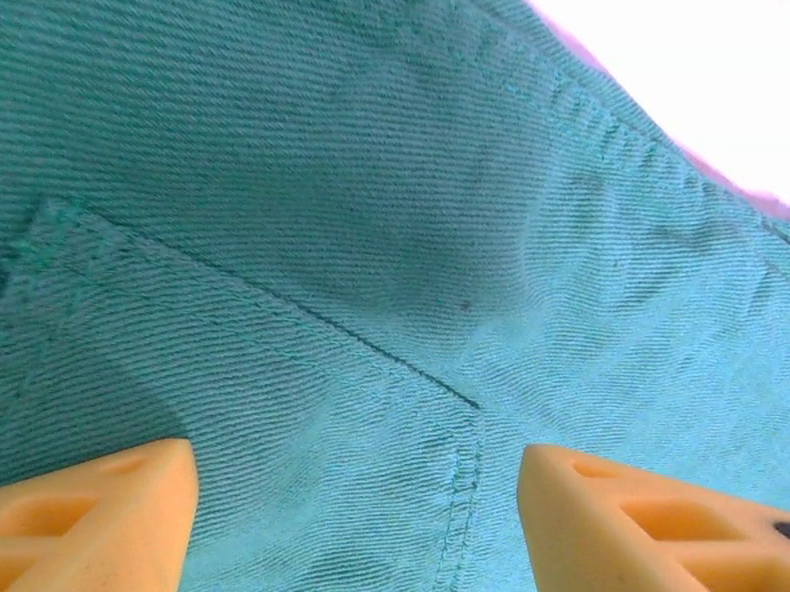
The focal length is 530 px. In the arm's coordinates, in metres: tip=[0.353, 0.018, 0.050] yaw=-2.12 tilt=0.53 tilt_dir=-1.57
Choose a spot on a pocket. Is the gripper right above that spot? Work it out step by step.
Pocket: pixel (243, 391)
Going straight down, the gripper lands at: (330, 436)
Gap right in the picture ≈ -0.018 m
Gap up in the picture ≈ 0.014 m
Picture right, in the arm's axes = (cos(yaw), sin(yaw)) = (cos(-2.12), sin(-2.12)) = (-0.522, -0.853)
Picture up, in the arm's axes = (-sin(yaw), cos(yaw)) = (0.853, -0.522)
Move = gap right × picture right + gap up × picture up = -0.018 × (-0.522, -0.853) + 0.014 × (0.853, -0.522) = (0.021, 0.008) m
Target = tip + move = (0.353, 0.018) + (0.021, 0.008) = (0.374, 0.026) m
Distance to move = √(0.021² + 0.008²) = 0.022 m
Lined up (within 0.02 m)? 0.022 ≥ 0.02, so no
